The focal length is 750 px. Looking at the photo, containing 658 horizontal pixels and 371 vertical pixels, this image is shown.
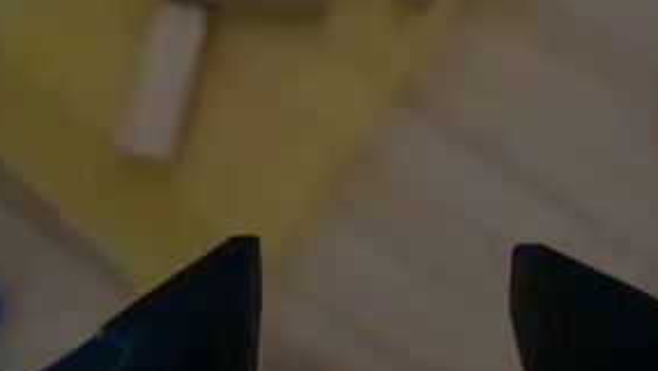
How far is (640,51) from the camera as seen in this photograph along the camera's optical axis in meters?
0.333

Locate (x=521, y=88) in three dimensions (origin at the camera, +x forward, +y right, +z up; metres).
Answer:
(0.335, 0.087, 0.044)

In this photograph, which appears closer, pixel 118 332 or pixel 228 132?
pixel 118 332

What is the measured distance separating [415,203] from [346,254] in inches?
1.48

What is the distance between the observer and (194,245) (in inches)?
13.16

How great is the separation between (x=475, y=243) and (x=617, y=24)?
120 millimetres

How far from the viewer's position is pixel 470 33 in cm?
34.1

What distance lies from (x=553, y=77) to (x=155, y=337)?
0.962 feet

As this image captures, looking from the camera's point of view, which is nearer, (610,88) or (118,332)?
(118,332)

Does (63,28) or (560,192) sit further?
(63,28)

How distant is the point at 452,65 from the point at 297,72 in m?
0.071

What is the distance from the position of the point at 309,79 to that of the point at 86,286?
137 millimetres

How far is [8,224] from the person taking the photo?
1.126 feet

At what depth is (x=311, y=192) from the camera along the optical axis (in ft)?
1.095

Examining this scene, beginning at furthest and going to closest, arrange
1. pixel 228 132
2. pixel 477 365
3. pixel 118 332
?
pixel 228 132 → pixel 477 365 → pixel 118 332

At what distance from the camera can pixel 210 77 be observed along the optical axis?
347 mm

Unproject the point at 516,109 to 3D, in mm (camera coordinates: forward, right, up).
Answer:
(334, 84, 34)

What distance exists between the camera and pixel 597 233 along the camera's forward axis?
0.322 m

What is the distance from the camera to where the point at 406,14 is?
1.129 ft

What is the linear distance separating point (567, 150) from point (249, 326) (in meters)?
0.263

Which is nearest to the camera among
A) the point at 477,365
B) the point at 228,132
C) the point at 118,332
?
the point at 118,332

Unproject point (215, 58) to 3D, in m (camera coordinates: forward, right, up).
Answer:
(0.348, -0.054, 0.060)

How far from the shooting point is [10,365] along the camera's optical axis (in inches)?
13.08
